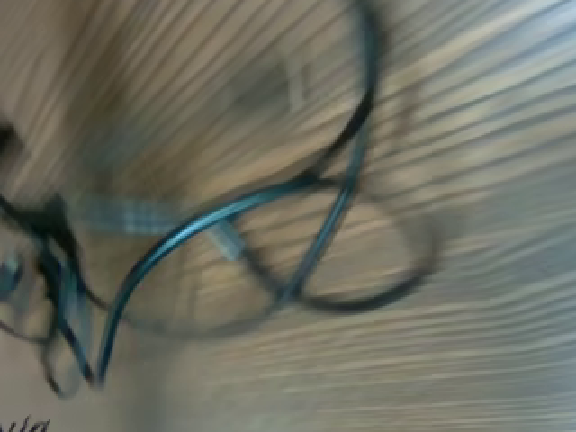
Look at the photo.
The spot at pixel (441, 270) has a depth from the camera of 22.7 cm.
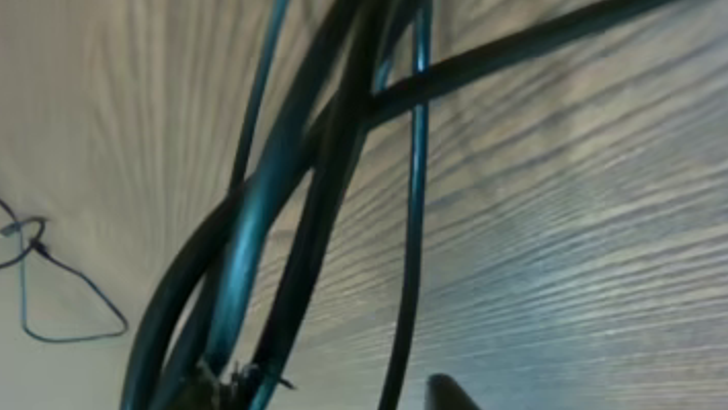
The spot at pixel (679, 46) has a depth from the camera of 15.1 cm.
